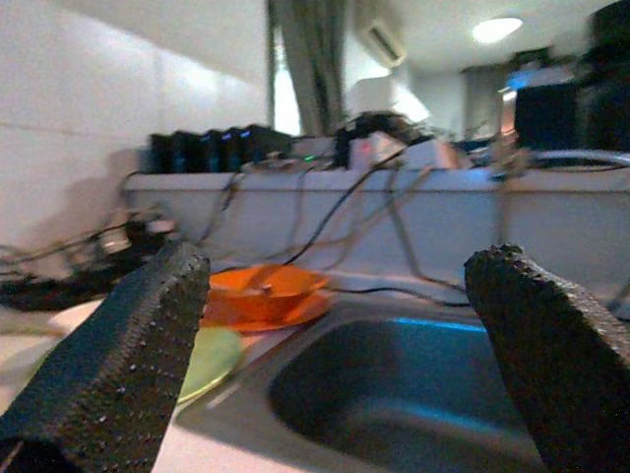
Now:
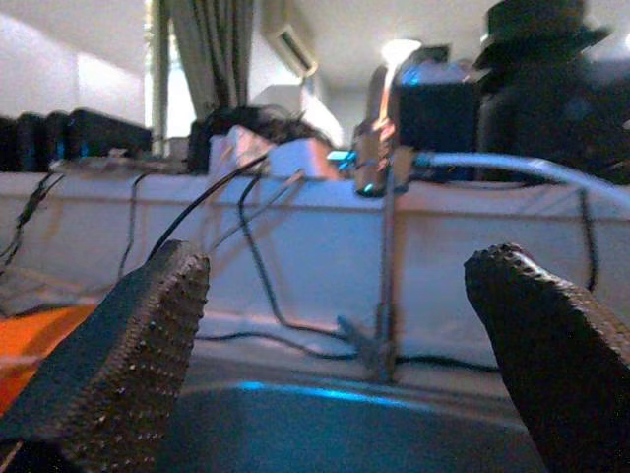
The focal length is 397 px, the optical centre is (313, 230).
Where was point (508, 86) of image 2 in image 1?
[607, 83]
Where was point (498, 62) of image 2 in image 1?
[599, 62]
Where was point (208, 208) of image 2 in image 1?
[355, 194]
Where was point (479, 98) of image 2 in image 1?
[580, 94]
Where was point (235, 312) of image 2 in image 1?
[376, 272]
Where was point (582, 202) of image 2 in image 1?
out of view
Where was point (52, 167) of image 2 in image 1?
[242, 168]
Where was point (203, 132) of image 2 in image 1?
[345, 137]
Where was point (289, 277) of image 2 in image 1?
[420, 244]
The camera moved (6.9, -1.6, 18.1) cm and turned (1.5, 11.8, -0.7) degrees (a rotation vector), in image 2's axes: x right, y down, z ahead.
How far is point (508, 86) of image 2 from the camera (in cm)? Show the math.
Match in image 1: (607, 83)
Lens distortion: small
Corrected for the turn = (607, 83) rotated by (-1.5, -11.8, 0.7) degrees = (495, 114)
Parallax in y = 114 - 86 = 28 px
Pixels from centre = 114 - 230 = -116 px
Depth = (focal length * move down - pixels from centre * move ahead) / parallax = (397 * (-1.6) - (-116) * 18.1) / 28 = (-635.2 - (-2099.6)) / 28 = 1464.4 / 28 = 52.3 cm
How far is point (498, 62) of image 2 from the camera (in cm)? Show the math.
Match in image 1: (599, 62)
Lens distortion: small
Corrected for the turn = (599, 62) rotated by (-1.5, -11.8, 0.7) degrees = (489, 95)
Parallax in y = 95 - 62 = 33 px
Pixels from centre = 95 - 230 = -135 px
Depth = (focal length * move down - pixels from centre * move ahead) / parallax = (397 * (-1.6) - (-135) * 18.1) / 33 = (-635.2 - (-2443.5)) / 33 = 1808.3 / 33 = 54.8 cm
